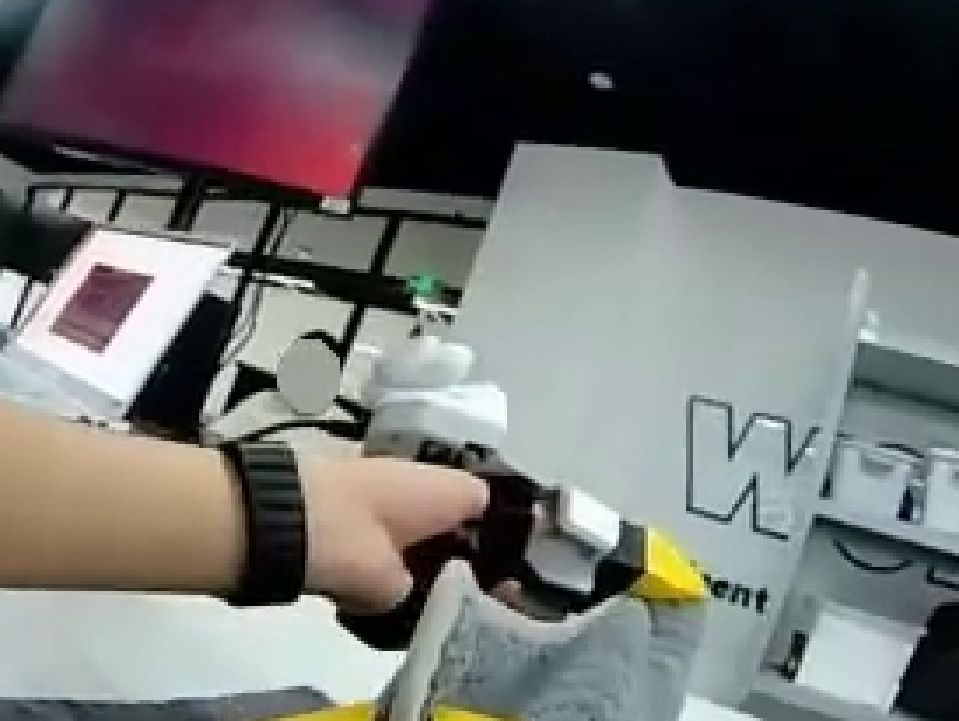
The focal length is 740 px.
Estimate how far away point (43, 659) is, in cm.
40.7
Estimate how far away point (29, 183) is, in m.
5.359
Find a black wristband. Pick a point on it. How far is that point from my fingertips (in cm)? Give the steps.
Where the fingertips would meet: at (441, 672), depth ≈ 12.8 cm
Black wristband: at (274, 579), depth ≈ 26.3 cm
Forward = object depth − fingertip depth = 26.3 − 12.8 = 13.5 cm
Right of the fingertips ≈ -5.0 cm
Down from the fingertips ≈ 2.1 cm
Straight-line distance = √(forward² + right² + down²) = √(13.5² + (-5.0)² + 2.1²) = 14.5 cm
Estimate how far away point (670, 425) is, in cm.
278.9
